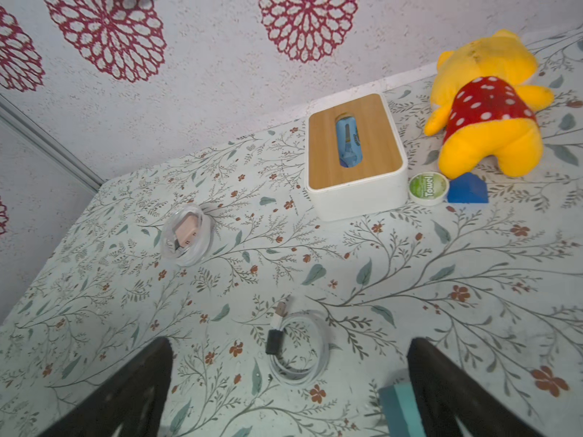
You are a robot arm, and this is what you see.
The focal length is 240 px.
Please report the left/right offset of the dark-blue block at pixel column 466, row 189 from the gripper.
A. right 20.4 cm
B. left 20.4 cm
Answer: A
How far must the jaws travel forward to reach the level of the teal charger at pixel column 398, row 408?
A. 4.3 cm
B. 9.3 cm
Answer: A
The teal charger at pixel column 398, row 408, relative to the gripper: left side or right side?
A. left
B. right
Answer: B
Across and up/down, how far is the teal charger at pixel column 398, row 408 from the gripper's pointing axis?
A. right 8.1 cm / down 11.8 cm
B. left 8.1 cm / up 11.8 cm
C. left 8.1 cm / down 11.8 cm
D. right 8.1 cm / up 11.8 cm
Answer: A
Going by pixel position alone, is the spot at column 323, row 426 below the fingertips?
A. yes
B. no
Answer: A
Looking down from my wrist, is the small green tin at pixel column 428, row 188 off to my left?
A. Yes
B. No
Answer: B
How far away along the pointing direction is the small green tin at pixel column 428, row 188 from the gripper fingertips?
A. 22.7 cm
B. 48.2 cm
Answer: A
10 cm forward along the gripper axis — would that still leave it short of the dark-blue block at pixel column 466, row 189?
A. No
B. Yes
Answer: B
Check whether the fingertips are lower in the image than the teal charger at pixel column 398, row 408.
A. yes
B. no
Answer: B
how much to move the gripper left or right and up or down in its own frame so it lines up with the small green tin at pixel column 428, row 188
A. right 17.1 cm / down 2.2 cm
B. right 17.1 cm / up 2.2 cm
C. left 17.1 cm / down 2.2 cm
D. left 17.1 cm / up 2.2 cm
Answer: A
